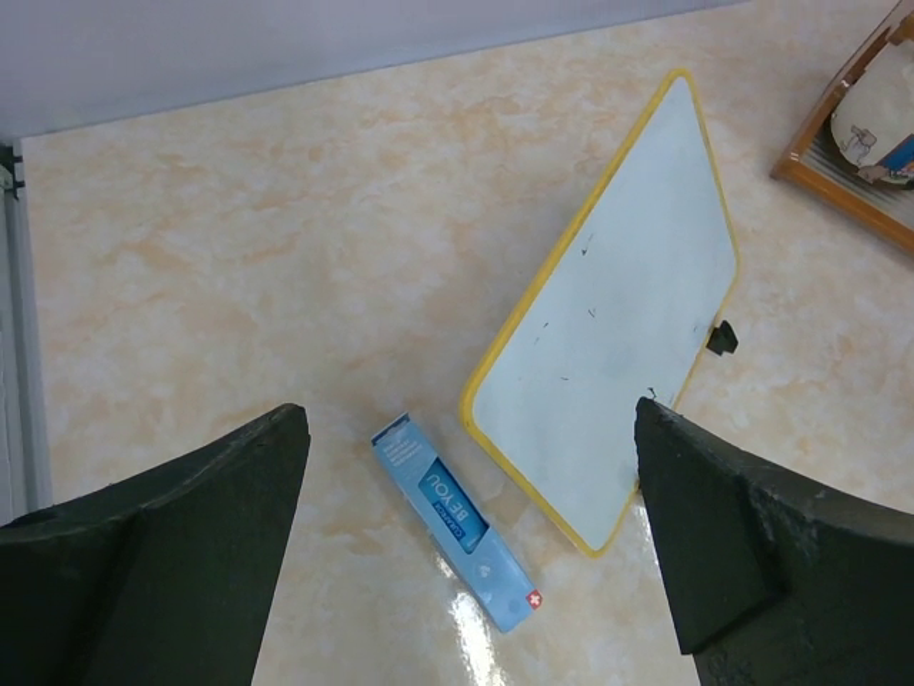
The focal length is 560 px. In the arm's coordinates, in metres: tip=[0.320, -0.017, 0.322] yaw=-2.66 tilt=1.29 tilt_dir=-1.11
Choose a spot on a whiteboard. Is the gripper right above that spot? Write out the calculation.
Whiteboard: pixel (607, 322)
Spot straight below the gripper: (447, 525)
Gap right in the picture ≈ 0.101 m
Gap up in the picture ≈ 0.118 m
Picture right, in the arm's axes = (cos(yaw), sin(yaw)) = (cos(-2.66), sin(-2.66)) = (-0.886, -0.463)
Picture up, in the arm's axes = (-sin(yaw), cos(yaw)) = (0.463, -0.886)
Move = gap right · picture right + gap up · picture up = 0.101 · (-0.886, -0.463) + 0.118 · (0.463, -0.886) = (-0.035, -0.151) m
Goal = tip + move = (0.320, -0.017) + (-0.035, -0.151) = (0.285, -0.168) m
Length of the move = √((-0.035)² + (-0.151)²) = 0.155 m
Lined up (within 0.02 m)? 0.155 ≥ 0.02, so no
